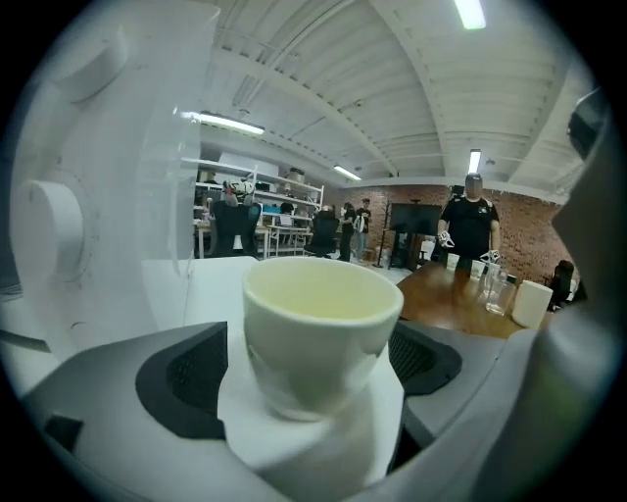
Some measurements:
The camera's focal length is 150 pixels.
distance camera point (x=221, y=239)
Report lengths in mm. 1478
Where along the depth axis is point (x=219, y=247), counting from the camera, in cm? 149.1
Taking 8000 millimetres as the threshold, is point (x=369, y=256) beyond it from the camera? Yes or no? no
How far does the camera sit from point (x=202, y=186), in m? 2.177
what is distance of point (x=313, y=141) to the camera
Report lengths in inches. 122.8
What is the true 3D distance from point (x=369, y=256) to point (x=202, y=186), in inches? 176.2
